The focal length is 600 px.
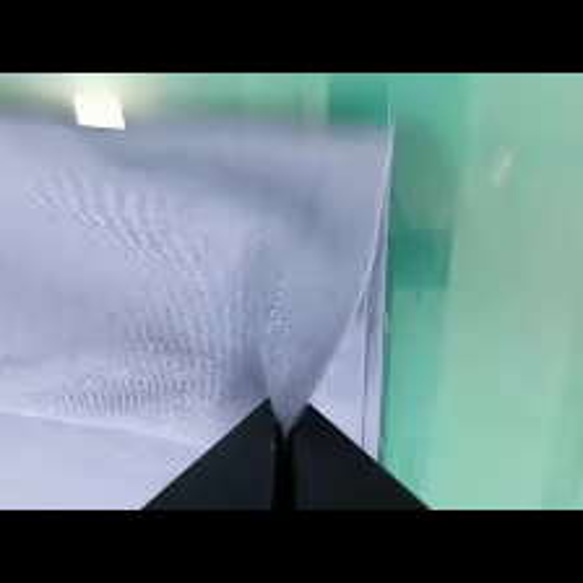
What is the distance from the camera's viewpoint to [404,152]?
0.206m

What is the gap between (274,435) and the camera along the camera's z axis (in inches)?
5.43

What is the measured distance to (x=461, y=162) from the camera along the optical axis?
0.686 feet

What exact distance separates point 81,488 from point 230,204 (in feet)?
0.470

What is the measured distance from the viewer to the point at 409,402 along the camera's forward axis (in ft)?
0.790

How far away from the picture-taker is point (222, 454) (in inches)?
4.97

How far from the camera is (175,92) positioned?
0.210 meters

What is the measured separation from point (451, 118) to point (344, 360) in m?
0.097

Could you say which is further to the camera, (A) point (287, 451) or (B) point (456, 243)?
(B) point (456, 243)

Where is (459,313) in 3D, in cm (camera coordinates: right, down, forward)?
(7.9, -0.4, 22.7)

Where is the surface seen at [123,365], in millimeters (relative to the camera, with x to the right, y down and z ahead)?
(-51, 17, 236)

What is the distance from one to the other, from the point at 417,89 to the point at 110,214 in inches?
4.67

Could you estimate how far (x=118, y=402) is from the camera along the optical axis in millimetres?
243

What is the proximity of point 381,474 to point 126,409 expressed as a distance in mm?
147

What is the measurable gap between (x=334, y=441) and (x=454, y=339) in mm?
115

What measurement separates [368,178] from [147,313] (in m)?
0.094

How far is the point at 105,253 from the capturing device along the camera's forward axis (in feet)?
0.717

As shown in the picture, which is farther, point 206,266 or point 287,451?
point 206,266

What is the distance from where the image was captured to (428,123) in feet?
0.673

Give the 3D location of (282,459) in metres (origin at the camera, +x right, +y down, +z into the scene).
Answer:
(0.007, 0.032, 0.141)
